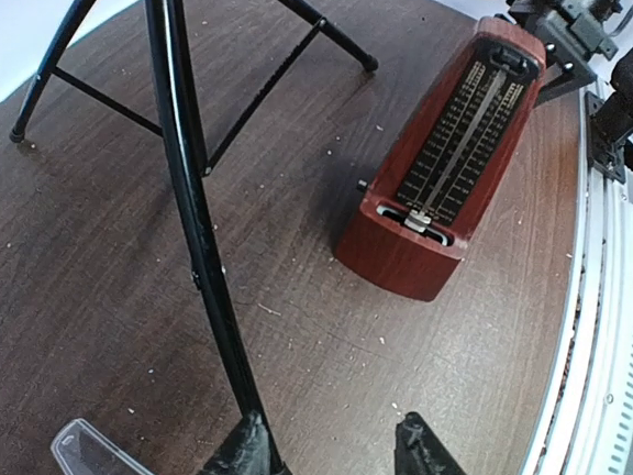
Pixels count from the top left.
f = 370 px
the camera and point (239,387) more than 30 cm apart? nope
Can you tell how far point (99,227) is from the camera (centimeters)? 28.8
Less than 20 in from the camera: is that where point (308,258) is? yep
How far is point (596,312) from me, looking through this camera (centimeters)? 29.8
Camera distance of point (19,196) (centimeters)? 29.2
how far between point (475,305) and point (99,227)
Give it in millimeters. 333
